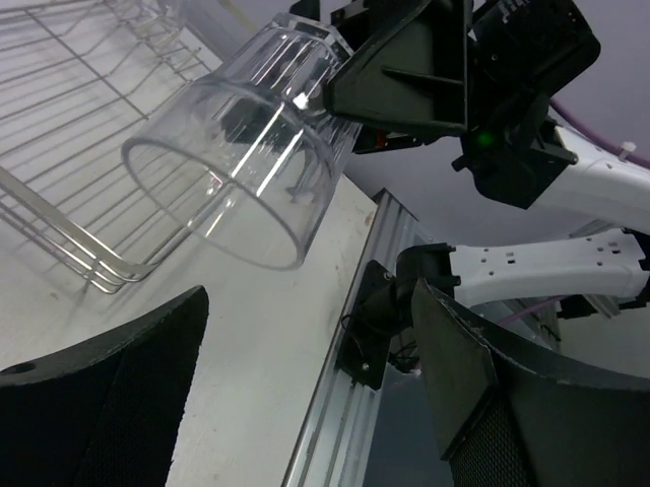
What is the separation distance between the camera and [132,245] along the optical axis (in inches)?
15.71

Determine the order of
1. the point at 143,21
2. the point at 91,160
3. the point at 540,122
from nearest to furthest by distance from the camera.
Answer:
1. the point at 540,122
2. the point at 91,160
3. the point at 143,21

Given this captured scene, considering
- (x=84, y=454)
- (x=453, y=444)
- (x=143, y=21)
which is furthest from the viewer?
(x=143, y=21)

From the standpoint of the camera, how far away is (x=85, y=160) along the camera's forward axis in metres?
0.408

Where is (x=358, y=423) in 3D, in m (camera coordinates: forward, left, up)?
(0.466, -0.031, -0.209)

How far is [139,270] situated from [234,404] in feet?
0.589

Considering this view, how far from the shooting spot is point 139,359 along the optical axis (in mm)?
98

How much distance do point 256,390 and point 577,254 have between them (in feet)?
1.228

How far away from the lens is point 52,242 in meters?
0.349

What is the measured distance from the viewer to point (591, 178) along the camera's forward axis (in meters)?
0.318

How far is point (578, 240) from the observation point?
438 millimetres

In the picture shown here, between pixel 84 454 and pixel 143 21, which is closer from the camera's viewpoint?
pixel 84 454

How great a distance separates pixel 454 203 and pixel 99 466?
73.4cm

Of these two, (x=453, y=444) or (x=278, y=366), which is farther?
(x=278, y=366)

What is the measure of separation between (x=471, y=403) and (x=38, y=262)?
37.4 cm

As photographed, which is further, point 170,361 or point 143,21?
point 143,21

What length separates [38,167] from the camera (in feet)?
1.227

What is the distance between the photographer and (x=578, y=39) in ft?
0.794

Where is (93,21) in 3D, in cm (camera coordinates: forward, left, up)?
(50.6, 30.7, 29.1)

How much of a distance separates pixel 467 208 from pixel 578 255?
1.094ft

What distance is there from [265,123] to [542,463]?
0.135 meters

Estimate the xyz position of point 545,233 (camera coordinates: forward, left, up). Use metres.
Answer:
(0.741, -0.404, 0.024)

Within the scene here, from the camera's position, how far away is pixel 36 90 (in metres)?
0.409
